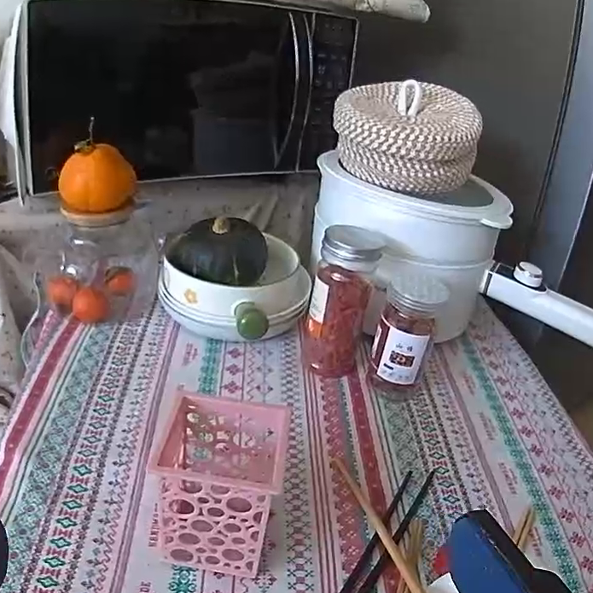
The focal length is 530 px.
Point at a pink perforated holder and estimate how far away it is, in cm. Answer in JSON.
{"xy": [203, 514], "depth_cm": 31.7}
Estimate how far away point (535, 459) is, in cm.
46.2
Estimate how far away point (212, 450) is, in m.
0.38
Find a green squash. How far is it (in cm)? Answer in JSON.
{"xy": [227, 252], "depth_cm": 55.0}
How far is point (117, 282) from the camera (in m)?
0.63
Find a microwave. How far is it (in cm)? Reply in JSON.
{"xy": [198, 78], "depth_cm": 59.6}
